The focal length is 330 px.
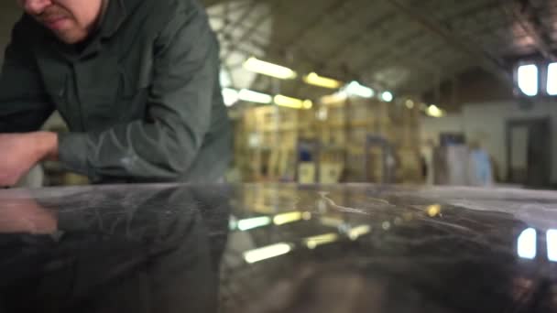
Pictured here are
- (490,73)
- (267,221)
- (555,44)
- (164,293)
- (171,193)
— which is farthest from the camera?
(490,73)

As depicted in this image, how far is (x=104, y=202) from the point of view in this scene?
0.57m

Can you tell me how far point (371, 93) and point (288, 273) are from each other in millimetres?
7475

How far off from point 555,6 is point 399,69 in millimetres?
4680

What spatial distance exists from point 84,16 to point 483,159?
535 centimetres

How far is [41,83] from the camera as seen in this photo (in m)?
1.04

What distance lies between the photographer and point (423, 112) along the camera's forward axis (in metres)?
10.8

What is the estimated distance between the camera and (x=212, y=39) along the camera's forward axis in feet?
3.33

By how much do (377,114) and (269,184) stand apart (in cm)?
517

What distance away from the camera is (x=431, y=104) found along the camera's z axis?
31.6ft

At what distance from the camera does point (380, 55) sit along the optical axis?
789cm

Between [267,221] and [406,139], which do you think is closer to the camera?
[267,221]

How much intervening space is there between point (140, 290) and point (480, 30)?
7.62 m

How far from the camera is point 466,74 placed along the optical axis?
1023 cm

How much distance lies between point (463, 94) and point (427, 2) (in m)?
6.00

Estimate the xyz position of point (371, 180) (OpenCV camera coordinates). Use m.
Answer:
(1.50, 0.39, 5.34)

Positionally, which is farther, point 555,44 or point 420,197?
point 555,44

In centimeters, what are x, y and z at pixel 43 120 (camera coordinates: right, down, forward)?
(-81, -12, 114)

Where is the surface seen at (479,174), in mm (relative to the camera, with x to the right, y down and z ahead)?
(2870, 255, 4719)

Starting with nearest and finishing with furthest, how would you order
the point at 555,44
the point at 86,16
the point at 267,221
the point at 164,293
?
the point at 164,293
the point at 267,221
the point at 86,16
the point at 555,44

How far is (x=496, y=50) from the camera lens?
6691 millimetres

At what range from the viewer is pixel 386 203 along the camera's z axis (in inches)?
23.3

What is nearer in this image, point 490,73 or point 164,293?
point 164,293
